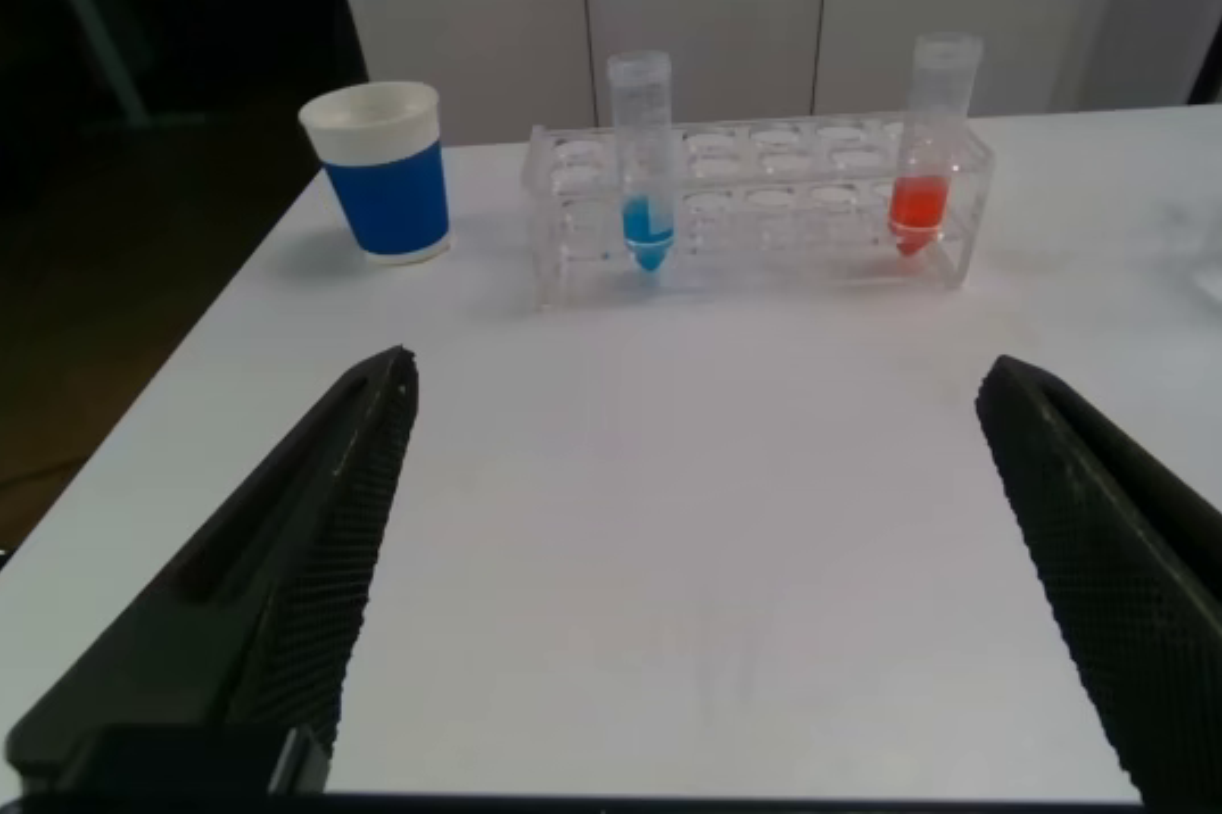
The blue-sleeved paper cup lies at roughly 17.4 inches from the camera.
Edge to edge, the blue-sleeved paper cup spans 2.5 inches.
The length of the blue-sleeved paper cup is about 4.2 inches.
